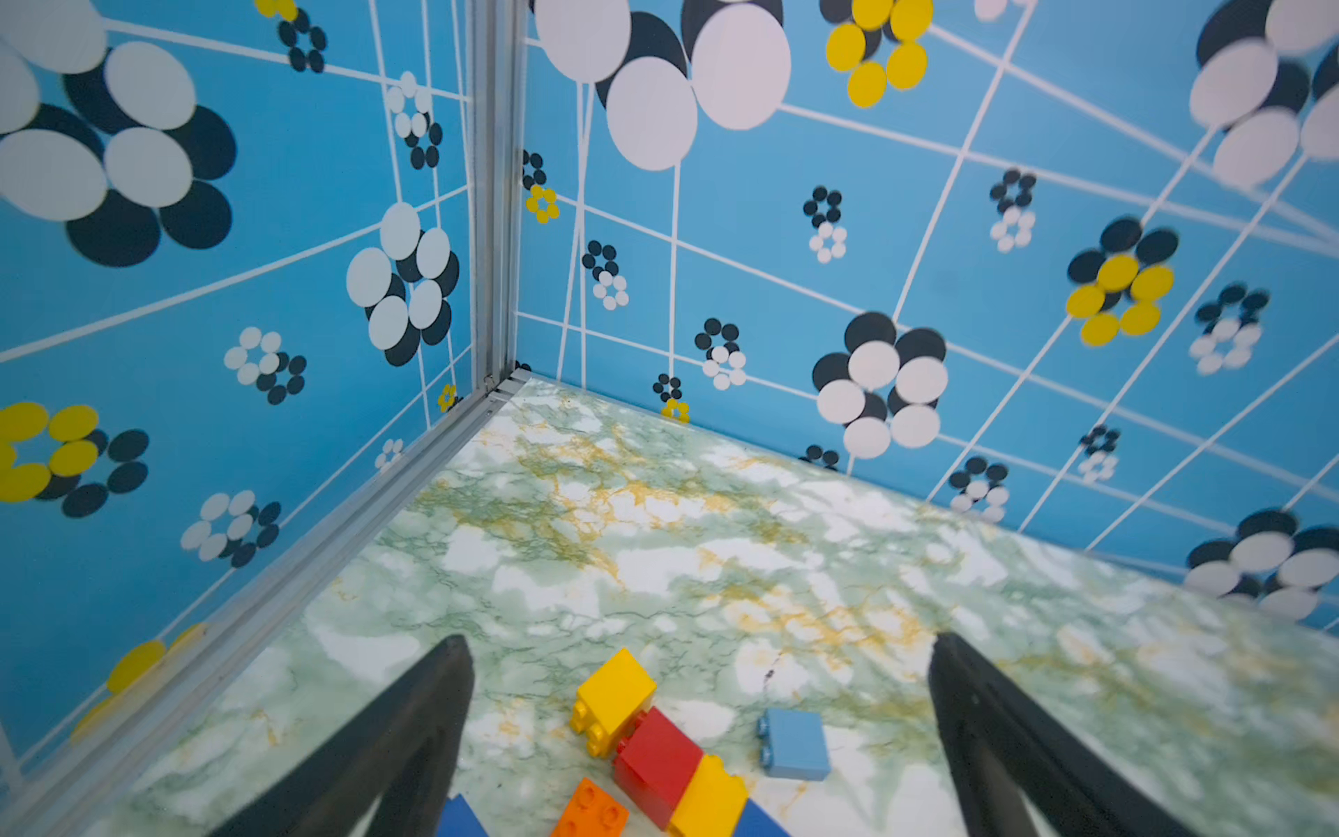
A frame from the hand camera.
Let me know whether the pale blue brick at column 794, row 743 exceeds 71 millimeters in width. No.
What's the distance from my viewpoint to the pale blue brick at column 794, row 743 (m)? 0.301
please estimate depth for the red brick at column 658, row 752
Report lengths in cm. 26.6
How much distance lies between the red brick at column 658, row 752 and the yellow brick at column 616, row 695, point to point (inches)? 1.5
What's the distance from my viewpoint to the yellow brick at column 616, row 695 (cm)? 28.5
